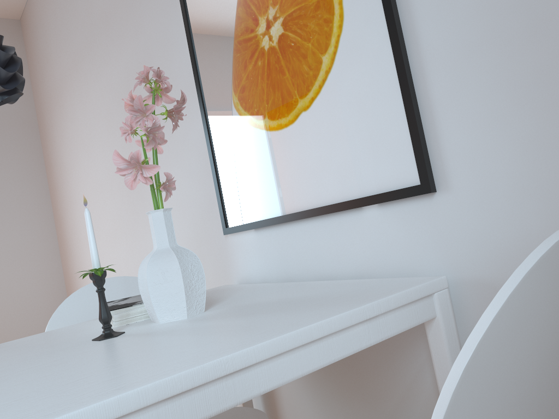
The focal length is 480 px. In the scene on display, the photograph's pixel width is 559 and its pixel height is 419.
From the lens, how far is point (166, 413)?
583 millimetres

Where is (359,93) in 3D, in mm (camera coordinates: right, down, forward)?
(208, -244, 1068)

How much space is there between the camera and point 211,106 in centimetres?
156

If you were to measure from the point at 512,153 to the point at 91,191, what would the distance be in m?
2.32

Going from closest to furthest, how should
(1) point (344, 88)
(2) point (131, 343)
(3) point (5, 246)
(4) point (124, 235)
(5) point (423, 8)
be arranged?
(2) point (131, 343) → (5) point (423, 8) → (1) point (344, 88) → (4) point (124, 235) → (3) point (5, 246)

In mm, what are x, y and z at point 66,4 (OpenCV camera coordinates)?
(-1078, -1085, 2631)

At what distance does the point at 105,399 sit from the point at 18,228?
10.3 feet

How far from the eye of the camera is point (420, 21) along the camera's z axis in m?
0.94

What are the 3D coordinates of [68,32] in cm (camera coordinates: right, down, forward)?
(-108, -95, 267)

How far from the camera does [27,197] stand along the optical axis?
11.0 feet

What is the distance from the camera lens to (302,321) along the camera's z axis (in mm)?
758

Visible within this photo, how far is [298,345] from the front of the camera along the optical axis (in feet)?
2.30

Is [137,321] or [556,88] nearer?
[556,88]

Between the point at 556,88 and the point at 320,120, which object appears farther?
the point at 320,120

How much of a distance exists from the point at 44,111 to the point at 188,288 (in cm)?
275

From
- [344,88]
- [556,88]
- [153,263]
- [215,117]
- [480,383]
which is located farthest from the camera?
[215,117]

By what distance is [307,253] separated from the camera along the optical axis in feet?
4.23

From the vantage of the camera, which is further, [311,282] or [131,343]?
[311,282]

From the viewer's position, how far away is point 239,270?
1569mm

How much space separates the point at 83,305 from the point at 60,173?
1.95 meters

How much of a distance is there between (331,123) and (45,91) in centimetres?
268

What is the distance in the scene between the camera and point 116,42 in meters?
2.15

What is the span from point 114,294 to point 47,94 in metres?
2.17
